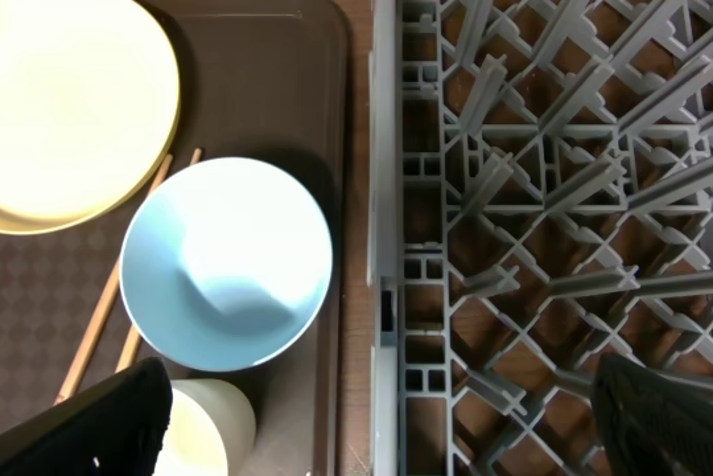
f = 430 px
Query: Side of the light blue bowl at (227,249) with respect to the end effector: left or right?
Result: Looks like left.
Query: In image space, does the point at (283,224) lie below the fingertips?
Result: No.
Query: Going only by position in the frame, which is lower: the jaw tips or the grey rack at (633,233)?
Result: The jaw tips are lower in the frame.
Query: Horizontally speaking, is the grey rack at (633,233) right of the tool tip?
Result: yes
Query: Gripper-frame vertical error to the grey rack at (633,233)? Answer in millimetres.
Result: Go 42 mm down.
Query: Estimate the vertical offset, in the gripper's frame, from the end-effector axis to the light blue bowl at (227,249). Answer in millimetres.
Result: The gripper should go 54 mm down.
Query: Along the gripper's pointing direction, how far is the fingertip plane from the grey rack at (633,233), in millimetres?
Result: Approximately 182 mm.
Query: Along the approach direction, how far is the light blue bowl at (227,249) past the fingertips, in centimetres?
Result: The light blue bowl at (227,249): 18.0 cm.
